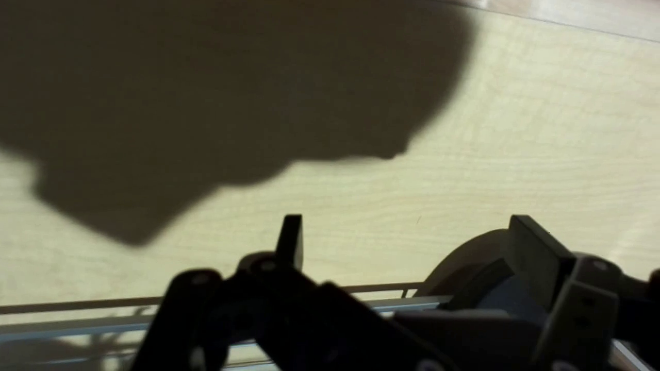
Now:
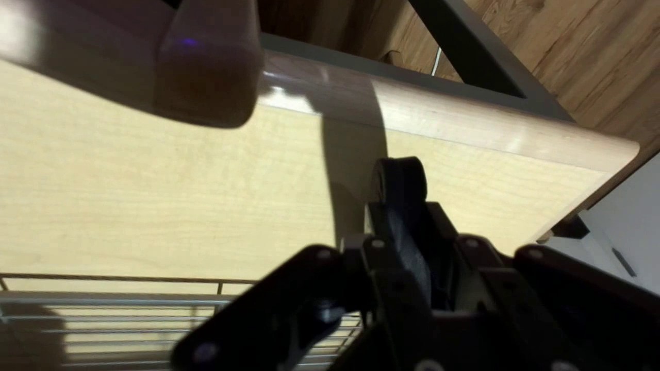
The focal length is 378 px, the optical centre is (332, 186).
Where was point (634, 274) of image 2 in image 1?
out of view
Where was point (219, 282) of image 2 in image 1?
[405, 288]
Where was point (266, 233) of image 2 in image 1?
[475, 207]
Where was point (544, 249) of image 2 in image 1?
on the gripper
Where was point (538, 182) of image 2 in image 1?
out of view
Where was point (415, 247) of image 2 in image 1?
on the gripper
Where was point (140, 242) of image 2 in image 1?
[339, 235]
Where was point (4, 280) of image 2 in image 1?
hidden
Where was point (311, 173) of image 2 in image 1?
[546, 112]
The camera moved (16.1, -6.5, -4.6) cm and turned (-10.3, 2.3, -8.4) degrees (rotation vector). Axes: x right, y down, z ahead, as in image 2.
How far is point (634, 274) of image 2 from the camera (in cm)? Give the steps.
Match in image 1: out of view, so can't triangulate
Depth ≈ 160.4 cm
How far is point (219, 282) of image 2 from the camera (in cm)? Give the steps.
Match in image 1: (405, 288)
Lens distortion: small
Corrected for the turn = (405, 288) rotated by (10.3, -2.3, 8.4) degrees = (377, 226)
Shift in x = 377 − 219 = 158 px
Pixels from centre = 377 − 332 = 45 px
Depth = (focal length × move right − pixels from centre × move ahead) ÷ shift = (378 × 16.1 − 45 × (-4.6)) ÷ 158 = (6085.8 − (-207)) ÷ 158 = 6292.8 ÷ 158 = 39.8 cm
